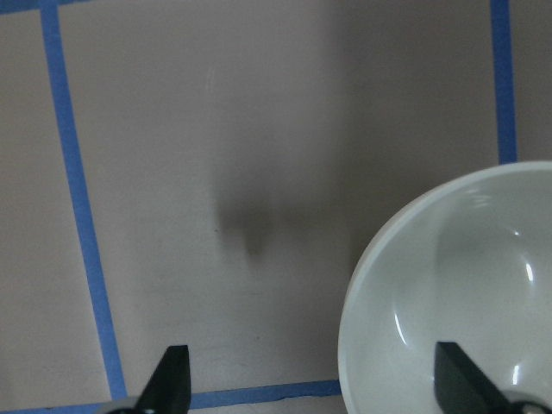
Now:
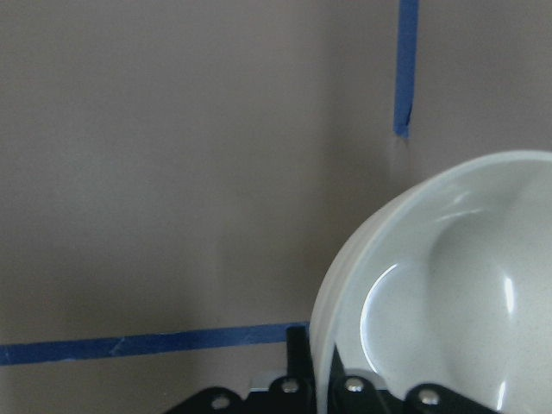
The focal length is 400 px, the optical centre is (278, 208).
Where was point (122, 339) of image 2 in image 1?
out of view
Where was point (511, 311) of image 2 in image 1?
out of view
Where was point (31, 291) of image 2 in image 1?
out of view
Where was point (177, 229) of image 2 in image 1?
out of view
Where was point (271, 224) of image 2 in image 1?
out of view
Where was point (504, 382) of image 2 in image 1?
out of view
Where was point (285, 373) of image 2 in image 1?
on the gripper
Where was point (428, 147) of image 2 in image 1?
out of view
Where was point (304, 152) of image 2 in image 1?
out of view
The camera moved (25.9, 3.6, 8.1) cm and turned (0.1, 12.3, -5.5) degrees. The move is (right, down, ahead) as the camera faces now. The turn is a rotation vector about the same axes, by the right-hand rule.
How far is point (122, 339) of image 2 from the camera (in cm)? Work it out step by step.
In image 1: out of view, so can't triangulate
Depth ≈ 18.8 cm
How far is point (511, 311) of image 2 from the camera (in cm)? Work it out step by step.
In image 1: out of view, so can't triangulate
Depth ≈ 20.3 cm
